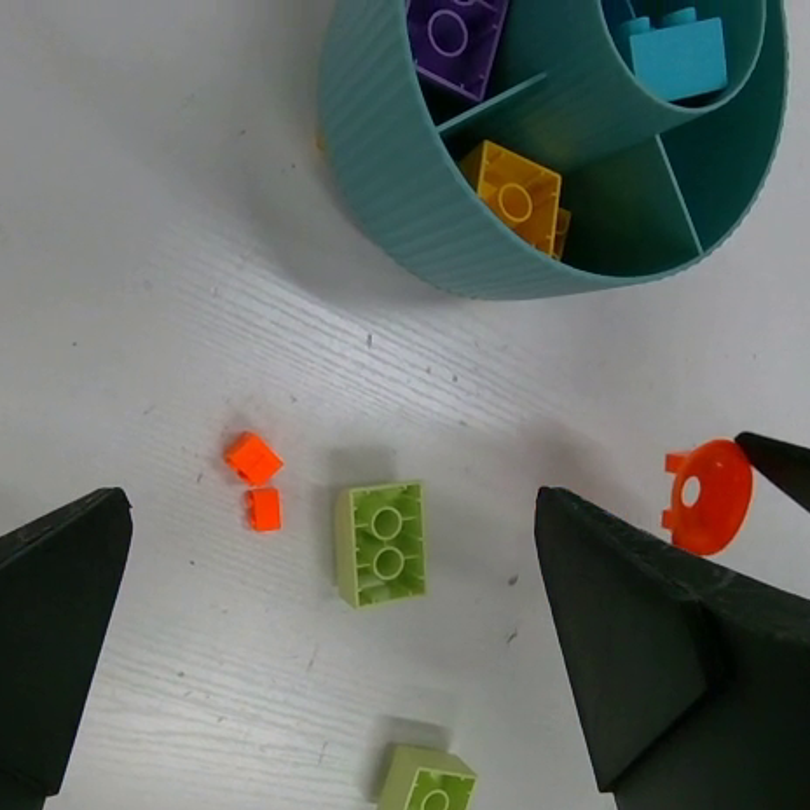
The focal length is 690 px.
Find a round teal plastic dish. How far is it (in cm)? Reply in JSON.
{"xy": [660, 175], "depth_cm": 22.1}
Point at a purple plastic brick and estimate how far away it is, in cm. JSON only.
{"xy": [456, 34], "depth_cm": 20.3}
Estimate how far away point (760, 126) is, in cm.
23.8
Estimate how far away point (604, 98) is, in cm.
19.2
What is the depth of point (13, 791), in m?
0.101
